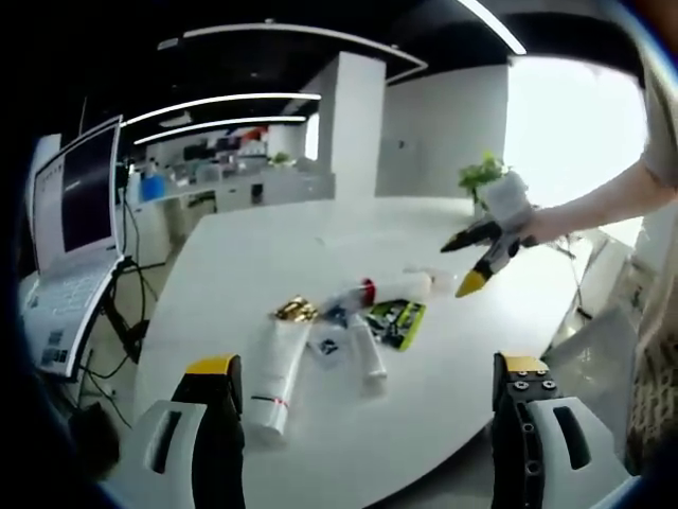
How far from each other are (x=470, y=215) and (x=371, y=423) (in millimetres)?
1171

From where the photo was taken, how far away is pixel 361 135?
8.603 feet

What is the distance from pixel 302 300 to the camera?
0.37 meters

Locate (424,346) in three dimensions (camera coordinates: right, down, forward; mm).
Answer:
(93, 124, 303)

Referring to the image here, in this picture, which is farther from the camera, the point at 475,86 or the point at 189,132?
the point at 189,132

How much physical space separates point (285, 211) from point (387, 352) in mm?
814

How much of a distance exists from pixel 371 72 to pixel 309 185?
2.29 m

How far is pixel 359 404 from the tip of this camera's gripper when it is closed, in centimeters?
14.4

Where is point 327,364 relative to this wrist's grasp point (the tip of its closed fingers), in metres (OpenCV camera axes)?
(-0.040, 0.082, 0.143)

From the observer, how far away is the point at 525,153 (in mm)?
1671

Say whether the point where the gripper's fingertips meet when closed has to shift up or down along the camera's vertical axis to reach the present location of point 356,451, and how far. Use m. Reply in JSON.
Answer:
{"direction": "down", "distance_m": 0.137}

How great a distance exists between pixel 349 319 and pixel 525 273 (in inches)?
21.35

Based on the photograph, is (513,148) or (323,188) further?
(513,148)

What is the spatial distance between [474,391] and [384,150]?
12.313 feet

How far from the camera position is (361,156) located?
278.0 centimetres

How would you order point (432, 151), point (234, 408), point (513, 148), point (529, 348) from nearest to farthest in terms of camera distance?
point (234, 408), point (529, 348), point (513, 148), point (432, 151)

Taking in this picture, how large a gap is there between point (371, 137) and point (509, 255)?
2.93m

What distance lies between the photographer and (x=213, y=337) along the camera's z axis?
0.908 ft

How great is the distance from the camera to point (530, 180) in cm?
172.1

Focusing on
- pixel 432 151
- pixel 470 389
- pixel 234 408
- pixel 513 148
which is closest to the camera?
pixel 234 408

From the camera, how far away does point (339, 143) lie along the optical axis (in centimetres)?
255.0

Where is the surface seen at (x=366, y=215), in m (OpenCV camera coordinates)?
(0.022, -0.186, 0.913)

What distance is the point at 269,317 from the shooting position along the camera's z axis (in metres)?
0.34

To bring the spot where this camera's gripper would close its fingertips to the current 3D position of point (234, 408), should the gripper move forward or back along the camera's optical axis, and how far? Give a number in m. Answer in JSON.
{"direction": "back", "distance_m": 0.060}

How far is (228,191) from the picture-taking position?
1.90 m

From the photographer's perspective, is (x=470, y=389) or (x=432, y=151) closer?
(x=470, y=389)

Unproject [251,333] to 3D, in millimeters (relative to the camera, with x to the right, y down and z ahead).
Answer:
(-166, 110, 300)
